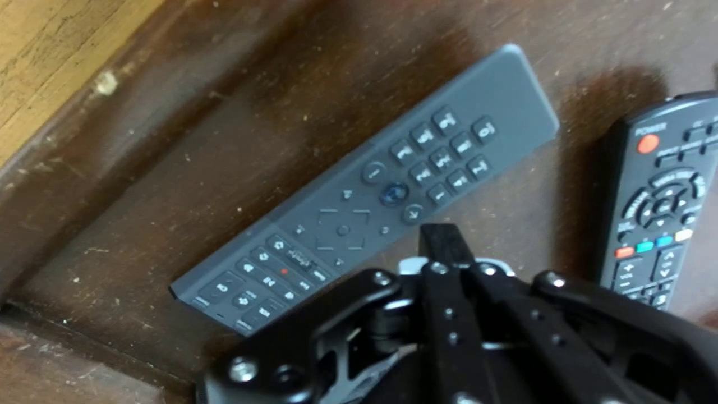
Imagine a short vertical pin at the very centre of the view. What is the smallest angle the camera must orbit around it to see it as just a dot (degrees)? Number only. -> 35
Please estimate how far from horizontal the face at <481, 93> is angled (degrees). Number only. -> 4
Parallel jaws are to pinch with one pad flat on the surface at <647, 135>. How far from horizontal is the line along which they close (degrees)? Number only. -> 84
